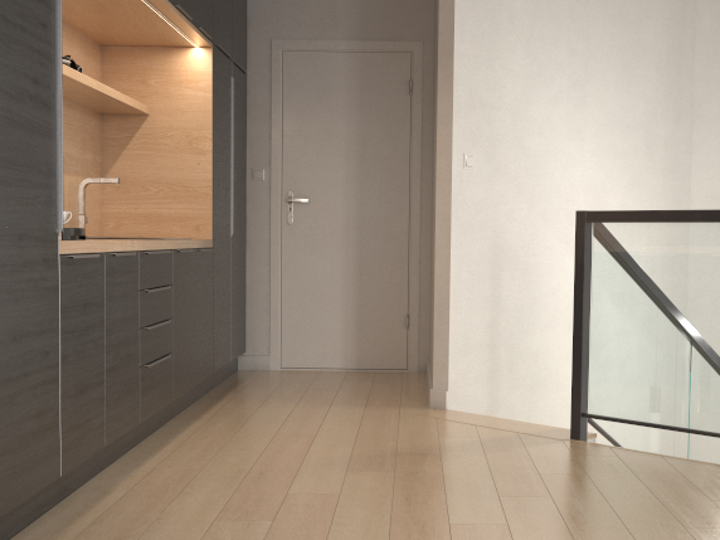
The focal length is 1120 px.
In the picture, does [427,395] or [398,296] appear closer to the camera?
[427,395]

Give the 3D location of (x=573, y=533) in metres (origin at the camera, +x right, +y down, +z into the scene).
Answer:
(0.64, 0.79, 3.28)

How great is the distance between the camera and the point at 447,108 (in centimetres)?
565

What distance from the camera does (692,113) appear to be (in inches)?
281

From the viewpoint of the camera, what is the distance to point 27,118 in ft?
10.5

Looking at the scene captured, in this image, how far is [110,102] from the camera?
555 cm

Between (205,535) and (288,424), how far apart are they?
1940 millimetres

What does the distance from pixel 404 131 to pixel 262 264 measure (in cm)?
126

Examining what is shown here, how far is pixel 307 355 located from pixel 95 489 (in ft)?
11.5

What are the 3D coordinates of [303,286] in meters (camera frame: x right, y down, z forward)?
(-0.36, 0.11, 7.29)

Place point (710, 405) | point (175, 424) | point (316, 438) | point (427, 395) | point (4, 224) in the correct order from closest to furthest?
point (4, 224)
point (710, 405)
point (316, 438)
point (175, 424)
point (427, 395)

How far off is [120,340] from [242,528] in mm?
1140

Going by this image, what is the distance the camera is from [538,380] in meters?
6.16

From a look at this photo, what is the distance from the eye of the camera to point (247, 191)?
729cm

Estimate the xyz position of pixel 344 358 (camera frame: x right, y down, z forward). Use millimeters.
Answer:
(-102, 577, 7292)

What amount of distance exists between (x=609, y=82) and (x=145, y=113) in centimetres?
266

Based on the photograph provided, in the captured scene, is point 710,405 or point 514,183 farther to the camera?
point 514,183

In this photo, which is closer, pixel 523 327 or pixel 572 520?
pixel 572 520

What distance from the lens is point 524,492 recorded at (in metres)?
3.81

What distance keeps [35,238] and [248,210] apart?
13.3 ft

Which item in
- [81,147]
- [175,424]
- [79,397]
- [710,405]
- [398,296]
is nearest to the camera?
[79,397]

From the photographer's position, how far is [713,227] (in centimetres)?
436

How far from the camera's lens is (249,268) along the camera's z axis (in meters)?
7.31
